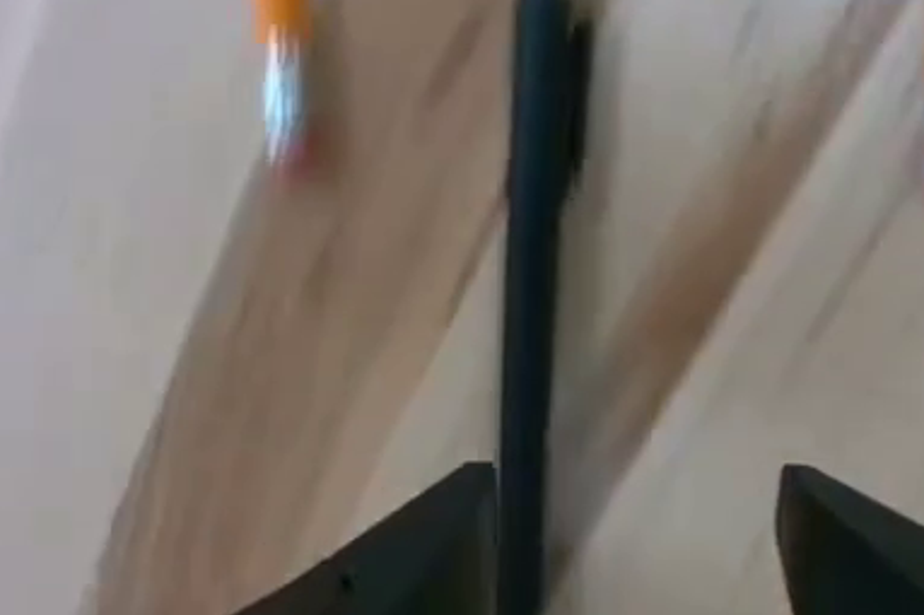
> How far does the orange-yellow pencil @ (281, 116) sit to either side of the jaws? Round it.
Left 0.06 m.
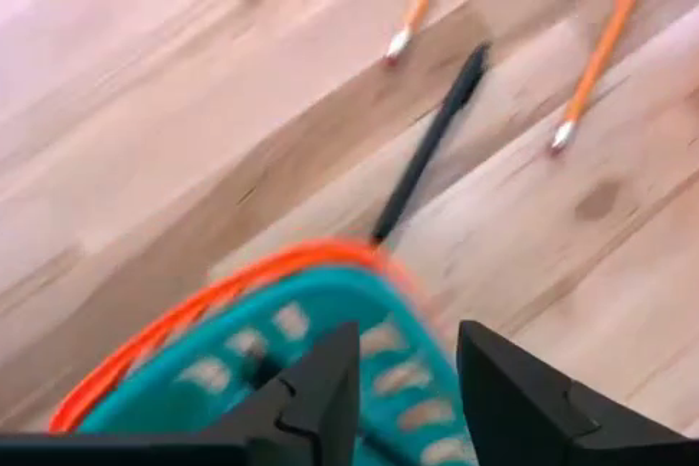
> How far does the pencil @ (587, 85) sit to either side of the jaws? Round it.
Right 0.12 m.
